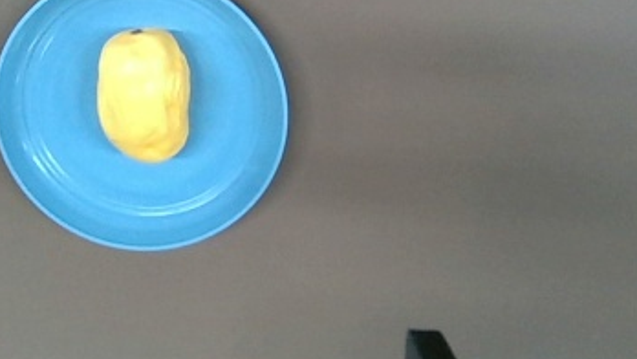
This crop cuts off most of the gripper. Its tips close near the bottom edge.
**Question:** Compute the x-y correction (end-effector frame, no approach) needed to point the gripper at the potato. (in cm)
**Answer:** 5.1 to the left and 2.1 up

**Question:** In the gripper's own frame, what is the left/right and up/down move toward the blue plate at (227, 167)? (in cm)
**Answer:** 0.1 to the left and 3.6 down

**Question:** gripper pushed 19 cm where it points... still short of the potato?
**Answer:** yep

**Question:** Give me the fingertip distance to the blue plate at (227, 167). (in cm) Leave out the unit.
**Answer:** 33.1

